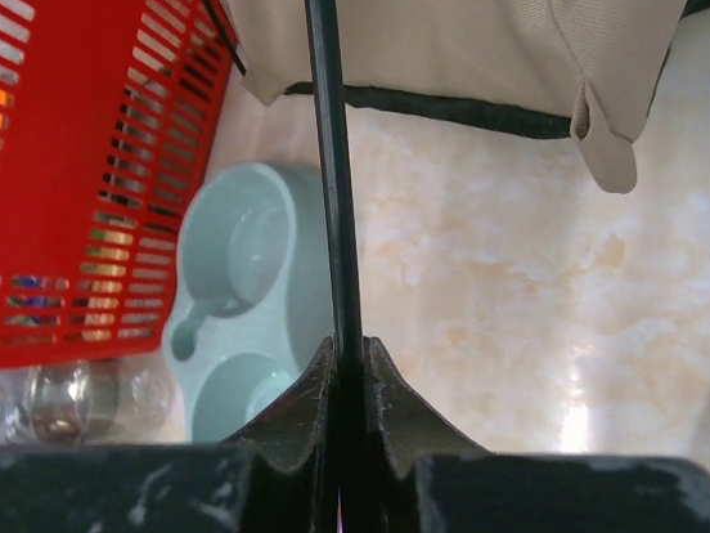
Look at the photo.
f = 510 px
So how far is the pole at (328,160) from the surface at (482,442)?
(A) 27.6 cm (B) 118.8 cm (C) 13.3 cm (D) 57.2 cm
Answer: (A)
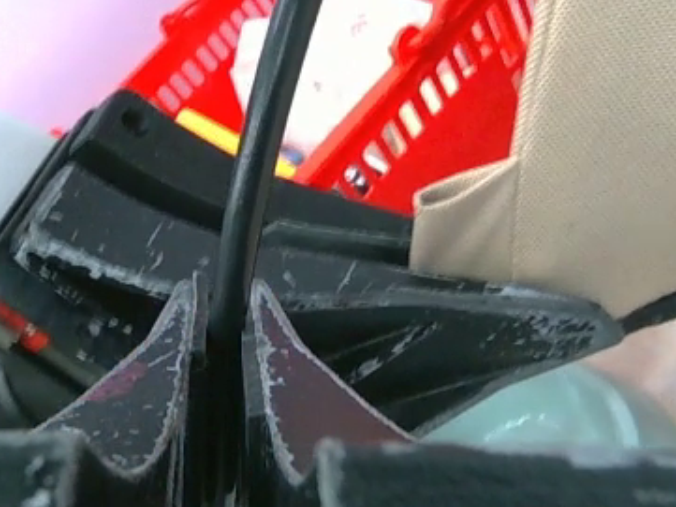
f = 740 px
So how far is the surface at (0,86) from the surface at (351,208)?
(A) 12.2 cm (B) 55.3 cm (C) 26.0 cm (D) 117.6 cm
Answer: (B)
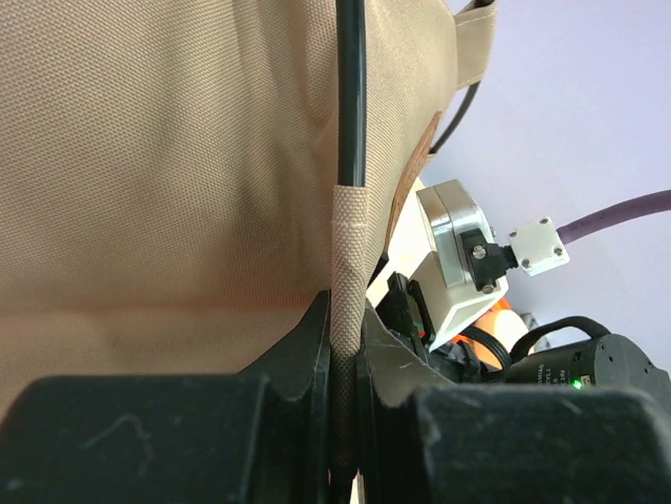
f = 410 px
So how far is the surface at (365,82) from the thin dark pole at (350,95) (centimetres)?
Answer: 0.6 cm
